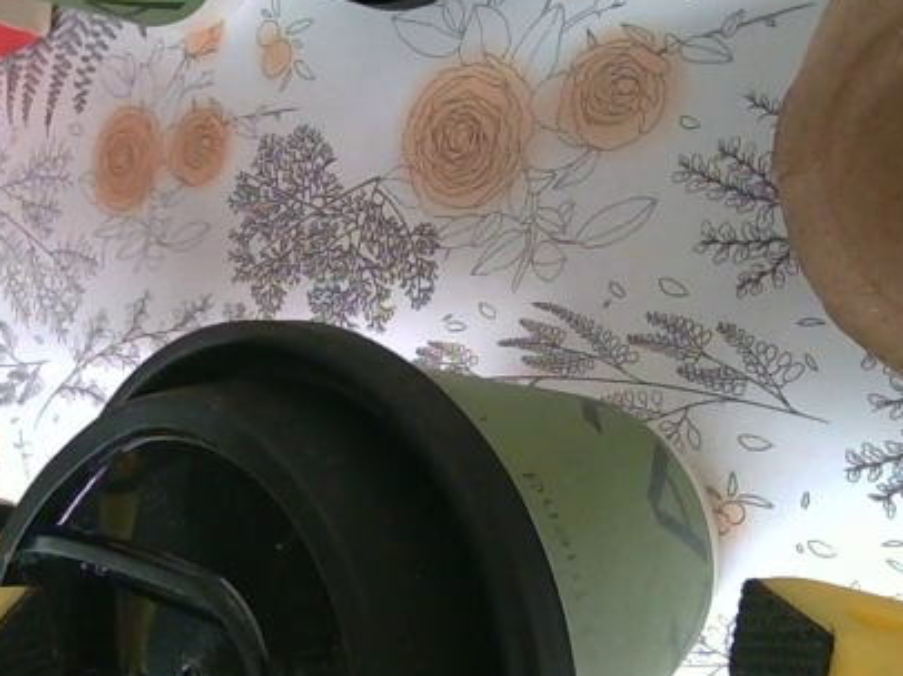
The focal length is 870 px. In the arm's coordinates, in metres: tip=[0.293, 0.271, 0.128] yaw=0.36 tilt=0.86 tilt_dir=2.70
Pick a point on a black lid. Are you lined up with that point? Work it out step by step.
Black lid: at (270, 605)
Going straight down, the gripper lands at: (397, 623)
Gap right in the picture ~ -0.012 m
Gap up in the picture ~ 0.001 m
Picture right, in the arm's axes = (cos(yaw), sin(yaw)) = (cos(0.36), sin(0.36)) = (0.936, 0.352)
Picture up, in the arm's axes = (-sin(yaw), cos(yaw)) = (-0.352, 0.936)
Move = gap right * picture right + gap up * picture up = -0.012 * (0.936, 0.352) + 0.001 * (-0.352, 0.936) = (-0.012, -0.003) m
New position = tip + move = (0.293, 0.271) + (-0.012, -0.003) = (0.281, 0.268) m
Length of the move = sqrt((-0.012)**2 + (-0.003)**2) = 0.012 m
Lined up (within 0.02 m)? 0.012 < 0.02, so yes
